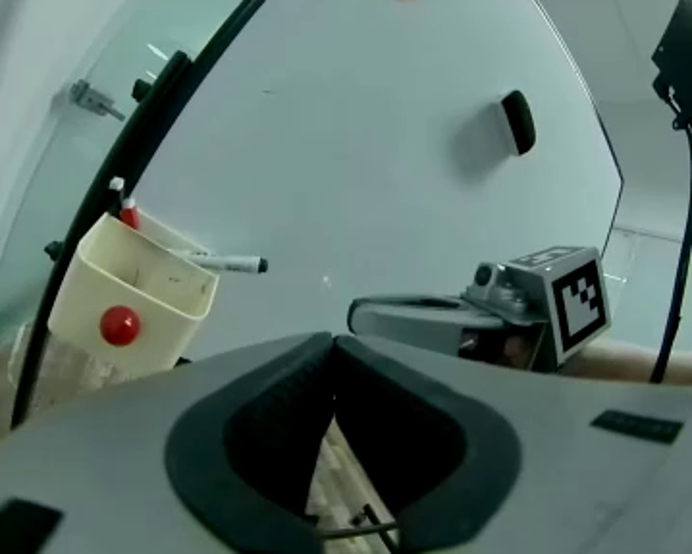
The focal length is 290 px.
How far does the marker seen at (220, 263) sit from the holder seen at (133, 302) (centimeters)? Just about 9.2 cm.
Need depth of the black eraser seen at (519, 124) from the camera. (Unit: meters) The depth is 0.394 m.
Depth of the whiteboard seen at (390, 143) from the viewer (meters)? Estimated at 0.346 m.
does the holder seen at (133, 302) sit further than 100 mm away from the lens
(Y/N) Y
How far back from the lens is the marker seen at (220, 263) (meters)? About 0.273 m from the camera.
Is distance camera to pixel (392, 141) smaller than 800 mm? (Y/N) Y
